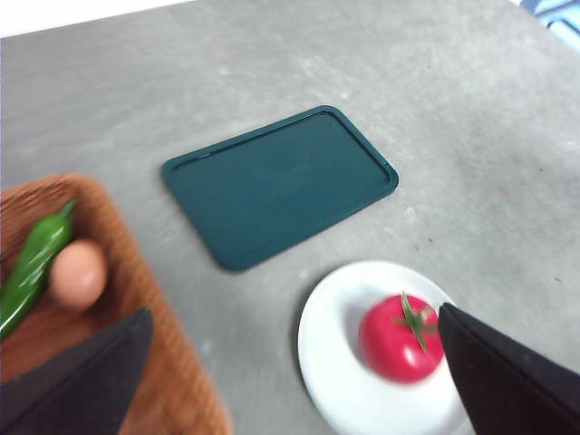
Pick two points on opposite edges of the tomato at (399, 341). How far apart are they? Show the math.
Actual size ≈ 7.4 cm
Opposite edges: (392, 296), (407, 382)
Apparent size = √((407 − 392)² + (382 − 296)²) = 87 px
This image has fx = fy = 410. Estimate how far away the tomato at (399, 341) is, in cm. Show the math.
Depth = focal length × actual size / apparent size = 410 × 7.4 / 87 = 34.9 cm
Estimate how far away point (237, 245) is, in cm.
44.2
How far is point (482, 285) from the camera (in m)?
0.48
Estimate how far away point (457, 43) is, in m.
0.76
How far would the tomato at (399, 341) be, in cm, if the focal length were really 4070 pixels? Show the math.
Depth = focal length × actual size / apparent size = 4070 × 7.4 / 87 = 346.2 cm
